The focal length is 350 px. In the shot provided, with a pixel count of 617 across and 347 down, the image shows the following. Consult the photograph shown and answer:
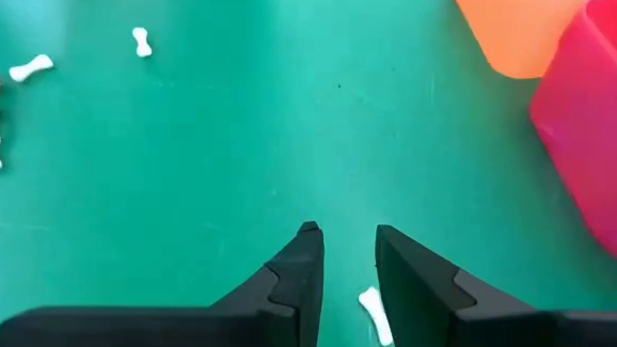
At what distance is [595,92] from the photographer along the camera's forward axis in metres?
0.16

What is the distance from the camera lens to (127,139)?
0.707 feet

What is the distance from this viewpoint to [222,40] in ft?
0.84

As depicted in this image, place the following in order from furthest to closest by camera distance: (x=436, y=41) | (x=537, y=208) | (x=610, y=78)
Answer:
(x=436, y=41) > (x=537, y=208) > (x=610, y=78)

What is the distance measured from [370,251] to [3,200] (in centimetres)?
20.7

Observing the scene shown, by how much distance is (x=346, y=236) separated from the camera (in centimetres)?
18.7

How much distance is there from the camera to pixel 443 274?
70 millimetres

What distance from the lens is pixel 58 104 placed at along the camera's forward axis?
0.23 metres

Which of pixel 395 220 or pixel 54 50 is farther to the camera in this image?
pixel 54 50

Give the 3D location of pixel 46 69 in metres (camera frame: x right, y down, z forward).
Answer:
(-0.182, -0.072, 0.244)

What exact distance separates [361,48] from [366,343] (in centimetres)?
19.2

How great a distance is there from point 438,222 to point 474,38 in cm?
15.1

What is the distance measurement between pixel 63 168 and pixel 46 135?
3.0cm

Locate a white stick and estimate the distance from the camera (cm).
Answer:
(376,316), 16.6 cm

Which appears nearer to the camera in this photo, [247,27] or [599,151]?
[599,151]

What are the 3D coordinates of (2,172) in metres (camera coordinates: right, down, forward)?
(-0.178, -0.001, 0.204)

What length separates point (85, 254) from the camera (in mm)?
182

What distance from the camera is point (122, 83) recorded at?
238 mm
